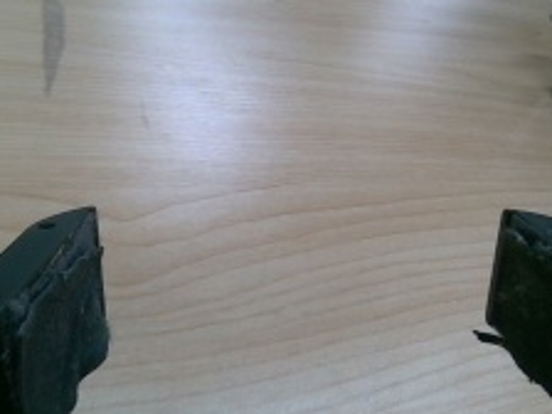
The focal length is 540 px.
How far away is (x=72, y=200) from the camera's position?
0.533 feet

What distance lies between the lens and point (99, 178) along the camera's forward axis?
172 mm

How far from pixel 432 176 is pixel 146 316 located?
5.41 inches

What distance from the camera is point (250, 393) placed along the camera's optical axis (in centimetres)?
13.4

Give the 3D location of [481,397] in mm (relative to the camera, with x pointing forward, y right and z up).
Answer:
(153, 58, -55)

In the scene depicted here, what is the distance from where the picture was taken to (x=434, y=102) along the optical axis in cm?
27.4

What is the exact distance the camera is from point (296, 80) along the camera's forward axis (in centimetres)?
25.3

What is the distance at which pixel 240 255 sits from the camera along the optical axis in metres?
0.166

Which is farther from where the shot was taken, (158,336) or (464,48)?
(464,48)

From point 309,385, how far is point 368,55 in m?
0.203

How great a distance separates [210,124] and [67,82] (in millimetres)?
57

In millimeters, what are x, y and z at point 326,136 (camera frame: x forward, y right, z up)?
(225, 20, 29)

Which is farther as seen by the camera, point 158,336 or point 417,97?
point 417,97

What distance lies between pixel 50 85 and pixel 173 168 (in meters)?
0.061

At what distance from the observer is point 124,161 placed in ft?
0.595

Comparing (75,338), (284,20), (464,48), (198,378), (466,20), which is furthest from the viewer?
(466,20)

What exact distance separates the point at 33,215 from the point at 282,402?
90 mm

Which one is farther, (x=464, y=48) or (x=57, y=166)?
(x=464, y=48)

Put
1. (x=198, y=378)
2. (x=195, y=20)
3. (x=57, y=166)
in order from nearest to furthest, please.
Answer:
(x=198, y=378), (x=57, y=166), (x=195, y=20)

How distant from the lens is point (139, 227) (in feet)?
0.533

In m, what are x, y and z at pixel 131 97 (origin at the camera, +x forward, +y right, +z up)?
(0.208, -0.056, 0.043)

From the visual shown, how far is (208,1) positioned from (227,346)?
20.7 cm

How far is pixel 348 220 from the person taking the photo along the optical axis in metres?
0.192
